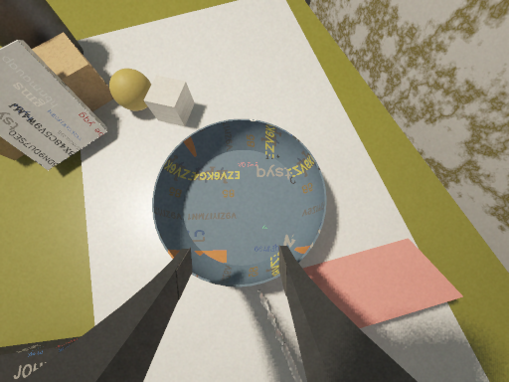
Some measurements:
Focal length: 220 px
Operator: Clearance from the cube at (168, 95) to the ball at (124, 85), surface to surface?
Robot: 0.6 centimetres
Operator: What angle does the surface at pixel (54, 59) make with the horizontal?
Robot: 0 degrees
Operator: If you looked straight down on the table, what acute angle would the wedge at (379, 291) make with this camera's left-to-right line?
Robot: 15 degrees
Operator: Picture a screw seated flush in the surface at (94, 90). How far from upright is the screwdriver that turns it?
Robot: 90 degrees
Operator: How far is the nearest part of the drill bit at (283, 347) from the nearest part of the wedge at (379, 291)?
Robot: 3.0 centimetres
